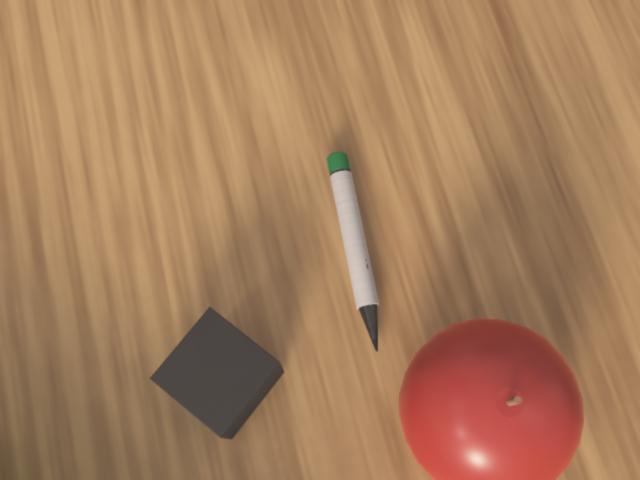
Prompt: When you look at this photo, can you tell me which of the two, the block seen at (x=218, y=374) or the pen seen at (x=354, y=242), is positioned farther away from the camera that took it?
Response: pen

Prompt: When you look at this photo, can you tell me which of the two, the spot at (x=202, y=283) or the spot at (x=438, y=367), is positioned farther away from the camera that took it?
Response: spot at (x=202, y=283)

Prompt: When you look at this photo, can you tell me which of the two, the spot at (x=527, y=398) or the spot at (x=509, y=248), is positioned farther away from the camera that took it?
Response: spot at (x=509, y=248)

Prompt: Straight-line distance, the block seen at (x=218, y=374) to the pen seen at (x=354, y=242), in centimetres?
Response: 8.7

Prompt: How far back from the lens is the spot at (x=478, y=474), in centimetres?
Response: 24.0

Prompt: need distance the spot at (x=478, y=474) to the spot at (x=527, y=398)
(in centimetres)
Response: 3.2

